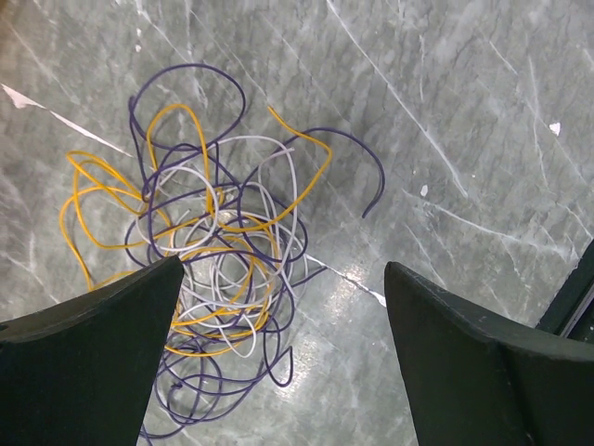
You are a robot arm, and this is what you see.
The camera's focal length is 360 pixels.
**Estimate the camera's range to the surface at (329, 391).
(1) 1076 millimeters
(2) 552 millimeters
(3) 283 millimeters**
3

**Depth to the surface at (328, 33), please.
(1) 513 millimeters
(2) 253 millimeters
(3) 125 millimeters**
2

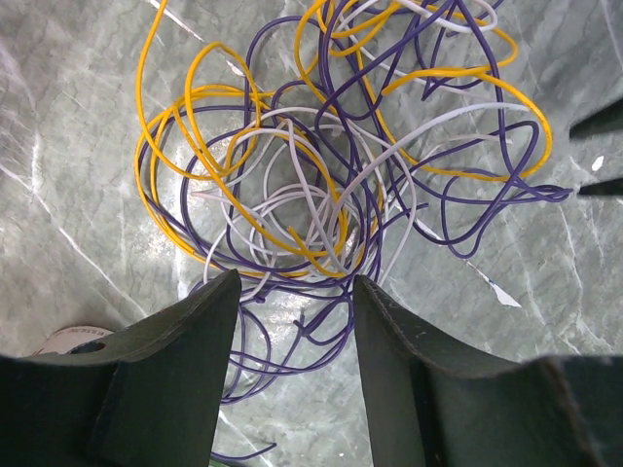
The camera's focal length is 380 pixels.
**Estimate the camera's range to the surface at (72, 315).
(1) 102 millimeters
(2) 213 millimeters**
2

**Depth to the surface at (573, 239), please.
(1) 883 millimeters
(2) 436 millimeters
(3) 107 millimeters
(4) 216 millimeters**
4

